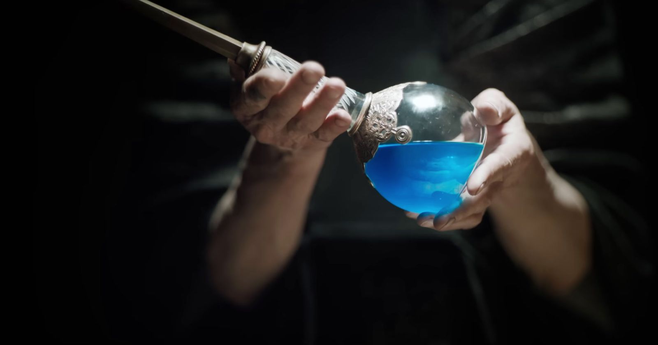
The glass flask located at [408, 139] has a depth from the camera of 46.3 cm.
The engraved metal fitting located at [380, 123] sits 47.6 cm from the camera.
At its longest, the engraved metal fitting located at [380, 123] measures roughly 7.1 cm.
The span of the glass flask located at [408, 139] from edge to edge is 9.5 cm.
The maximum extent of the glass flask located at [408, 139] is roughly 18.6 cm.
